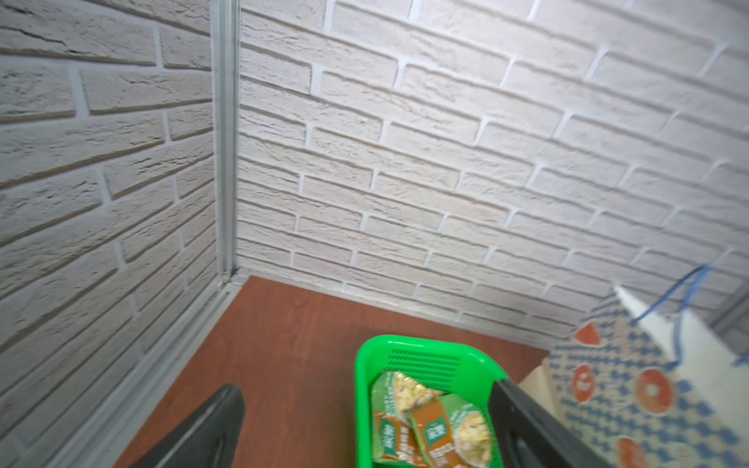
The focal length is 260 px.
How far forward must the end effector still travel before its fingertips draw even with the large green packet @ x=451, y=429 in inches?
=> 7 inches.
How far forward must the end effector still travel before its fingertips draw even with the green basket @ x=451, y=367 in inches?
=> 10 inches.
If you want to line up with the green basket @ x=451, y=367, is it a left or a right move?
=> Right.
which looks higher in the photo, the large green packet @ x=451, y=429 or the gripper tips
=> The gripper tips.
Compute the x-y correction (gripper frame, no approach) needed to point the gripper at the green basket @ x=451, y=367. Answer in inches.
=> 6 inches to the right / 13 inches down.
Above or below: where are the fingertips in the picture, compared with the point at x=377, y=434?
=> Above.
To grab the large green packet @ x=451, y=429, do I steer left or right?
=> Right.
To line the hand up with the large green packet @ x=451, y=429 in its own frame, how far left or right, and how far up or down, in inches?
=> 5 inches to the right / 13 inches down.
